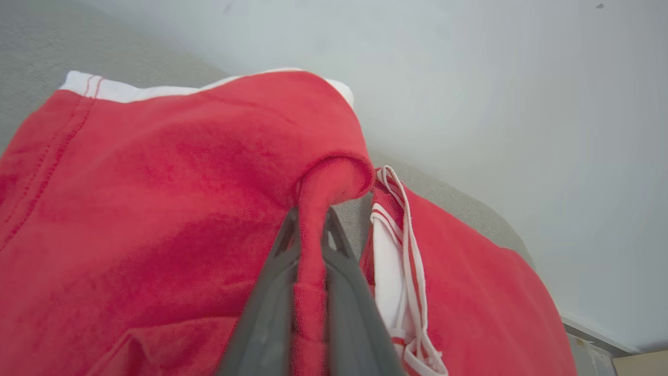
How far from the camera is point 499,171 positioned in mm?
468

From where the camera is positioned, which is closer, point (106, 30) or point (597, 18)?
point (106, 30)

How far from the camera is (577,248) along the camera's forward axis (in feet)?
1.767

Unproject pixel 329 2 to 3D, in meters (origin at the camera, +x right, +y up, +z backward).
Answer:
(-0.005, 0.227, -0.358)

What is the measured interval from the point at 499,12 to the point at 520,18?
0.085 ft

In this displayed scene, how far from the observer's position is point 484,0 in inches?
12.98

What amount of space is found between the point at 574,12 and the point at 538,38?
3.9cm

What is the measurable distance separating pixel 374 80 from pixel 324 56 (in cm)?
7.7

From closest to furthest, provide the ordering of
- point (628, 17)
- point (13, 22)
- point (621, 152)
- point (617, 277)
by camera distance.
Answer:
point (13, 22)
point (628, 17)
point (621, 152)
point (617, 277)

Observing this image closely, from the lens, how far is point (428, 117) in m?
0.430

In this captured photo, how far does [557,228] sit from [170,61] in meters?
0.644

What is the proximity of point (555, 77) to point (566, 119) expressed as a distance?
0.068 metres

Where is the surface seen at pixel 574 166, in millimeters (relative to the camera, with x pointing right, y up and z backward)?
(364, 33, -436)

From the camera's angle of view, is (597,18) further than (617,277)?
No

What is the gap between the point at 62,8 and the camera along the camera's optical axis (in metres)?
0.246

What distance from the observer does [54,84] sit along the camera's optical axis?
186 mm

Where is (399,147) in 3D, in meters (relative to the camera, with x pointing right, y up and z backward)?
(0.107, 0.066, -0.472)

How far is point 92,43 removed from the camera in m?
0.229

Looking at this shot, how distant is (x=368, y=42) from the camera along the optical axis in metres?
0.379

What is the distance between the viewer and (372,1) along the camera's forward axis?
1.146 ft

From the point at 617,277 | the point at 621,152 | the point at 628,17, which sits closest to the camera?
the point at 628,17

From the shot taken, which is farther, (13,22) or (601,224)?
(601,224)

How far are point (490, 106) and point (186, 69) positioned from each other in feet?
1.250
